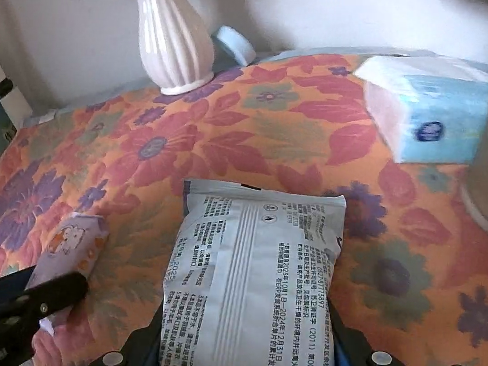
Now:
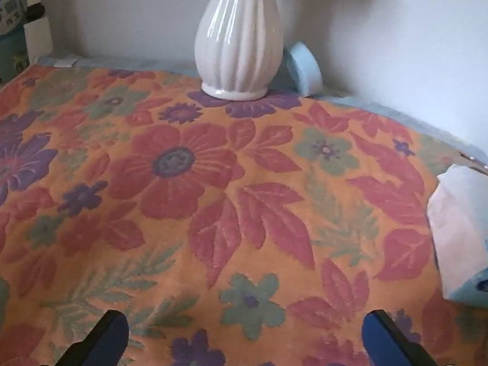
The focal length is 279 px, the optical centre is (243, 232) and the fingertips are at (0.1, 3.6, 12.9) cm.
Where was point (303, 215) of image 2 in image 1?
[256, 144]
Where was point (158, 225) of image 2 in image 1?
[148, 188]
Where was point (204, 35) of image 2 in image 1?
[145, 53]
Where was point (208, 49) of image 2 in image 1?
[153, 62]
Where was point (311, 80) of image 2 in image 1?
[243, 51]
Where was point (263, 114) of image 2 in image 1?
[213, 91]
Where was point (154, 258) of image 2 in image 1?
[150, 208]
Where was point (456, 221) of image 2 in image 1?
[383, 100]
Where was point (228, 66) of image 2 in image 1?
[172, 68]
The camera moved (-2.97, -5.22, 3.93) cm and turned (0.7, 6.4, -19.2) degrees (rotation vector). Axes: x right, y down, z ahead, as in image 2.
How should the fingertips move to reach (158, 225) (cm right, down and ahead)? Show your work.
Match in image 1: (148, 188)
Lens distortion: small
Corrected for the turn = (148, 188) rotated by (-0.7, -6.4, 19.2) degrees = (133, 154)
Parallax in y = 154 − 225 = -71 px
Pixels from centre = 154 − 232 = -78 px
Depth = (focal length × move down − pixels from centre × move ahead) / parallax = (279 × (-5.22) − (-78) × 3.93) / (-71) = (-1456.38 − (-306.54)) / (-71) = -1149.84 / (-71) = 16.2 cm
Right of the camera ≈ -5.1 cm
Down from the camera ≈ -0.4 cm
From the fingertips = (right, down, depth) − fingertips = (-5.1, -0.4, 16.2) − (0.1, 3.6, 12.9) = (-5.2, -4.0, 3.3) cm
Between the fingers? no
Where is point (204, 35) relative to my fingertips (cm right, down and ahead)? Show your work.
Match in image 1: (145, 53)
Lens distortion: large, but it mostly cancels out here
Corrected for the turn = (145, 53) rotated by (-0.7, -6.4, 19.2) degrees = (177, 24)
Parallax in x = 177 − 204 = -27 px
Pixels from centre = 177 − 243 = -66 px
Depth = (focal length × move right − pixels from centre × move ahead) / parallax = (279 × (-2.97) − (-66) × 3.93) / (-27) = (-828.63 − (-259.38)) / (-27) = -569.25 / (-27) = 21.1 cm
Right of the camera ≈ -3.7 cm
Down from the camera ≈ -18.3 cm
From the fingertips = (right, down, depth) − fingertips = (-3.7, -18.3, 21.1) − (0.1, 3.6, 12.9) = (-3.8, -21.9, 8.2) cm
Between the fingers? no
